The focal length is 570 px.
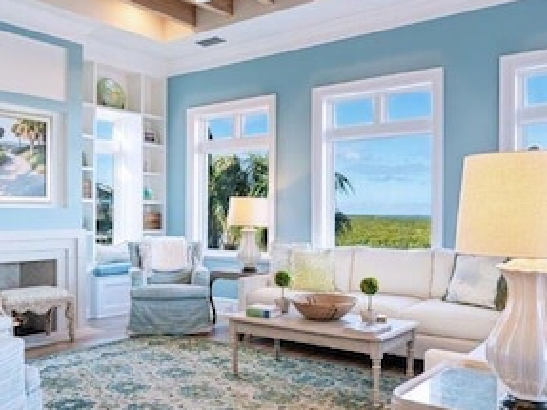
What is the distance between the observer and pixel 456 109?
17.0 ft

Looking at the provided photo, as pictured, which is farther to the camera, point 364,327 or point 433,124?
point 433,124

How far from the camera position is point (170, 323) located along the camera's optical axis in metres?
5.33

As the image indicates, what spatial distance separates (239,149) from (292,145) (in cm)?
86

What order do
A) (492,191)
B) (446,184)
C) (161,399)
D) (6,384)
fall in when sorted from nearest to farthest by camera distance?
(492,191), (6,384), (161,399), (446,184)

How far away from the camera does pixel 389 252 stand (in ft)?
17.1

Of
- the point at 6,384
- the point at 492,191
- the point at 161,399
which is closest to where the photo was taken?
the point at 492,191

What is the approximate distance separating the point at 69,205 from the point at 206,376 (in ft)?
9.04

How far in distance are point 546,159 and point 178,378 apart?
10.1 ft

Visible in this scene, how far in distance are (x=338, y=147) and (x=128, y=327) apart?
2.82 metres

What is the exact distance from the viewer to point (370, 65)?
5.70 metres

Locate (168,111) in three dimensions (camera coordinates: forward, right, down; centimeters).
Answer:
(734, -135, -119)

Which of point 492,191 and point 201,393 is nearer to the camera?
point 492,191

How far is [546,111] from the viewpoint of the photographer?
4.79 metres

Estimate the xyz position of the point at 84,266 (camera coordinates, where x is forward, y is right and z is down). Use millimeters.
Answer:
(5927, -1984, 647)

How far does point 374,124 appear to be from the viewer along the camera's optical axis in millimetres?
5771

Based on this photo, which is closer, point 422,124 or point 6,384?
point 6,384

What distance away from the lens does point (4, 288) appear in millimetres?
5459

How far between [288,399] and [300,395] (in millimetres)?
109

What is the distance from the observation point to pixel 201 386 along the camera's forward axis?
3.80 m

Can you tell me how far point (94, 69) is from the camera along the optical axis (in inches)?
255

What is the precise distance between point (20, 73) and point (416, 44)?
3769mm

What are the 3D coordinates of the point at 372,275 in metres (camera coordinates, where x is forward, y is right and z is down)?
(5.22, 0.90, 0.65)
